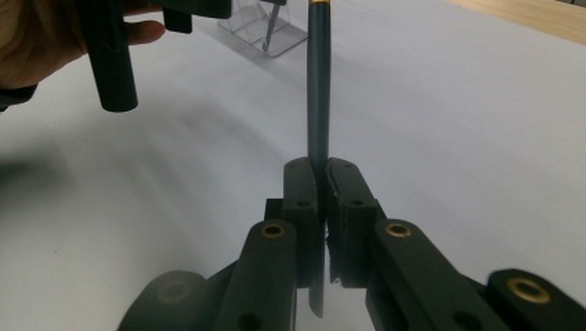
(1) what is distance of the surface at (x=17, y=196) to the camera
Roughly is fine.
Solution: 26 cm
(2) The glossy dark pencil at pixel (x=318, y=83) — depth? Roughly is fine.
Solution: 9 cm
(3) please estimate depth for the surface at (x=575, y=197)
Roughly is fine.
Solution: 19 cm
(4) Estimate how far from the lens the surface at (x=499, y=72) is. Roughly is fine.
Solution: 26 cm
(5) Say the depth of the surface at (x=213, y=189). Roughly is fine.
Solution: 23 cm
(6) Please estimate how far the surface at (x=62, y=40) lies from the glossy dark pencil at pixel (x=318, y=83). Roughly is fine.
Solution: 24 cm
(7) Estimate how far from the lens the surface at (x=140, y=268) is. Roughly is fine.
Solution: 20 cm
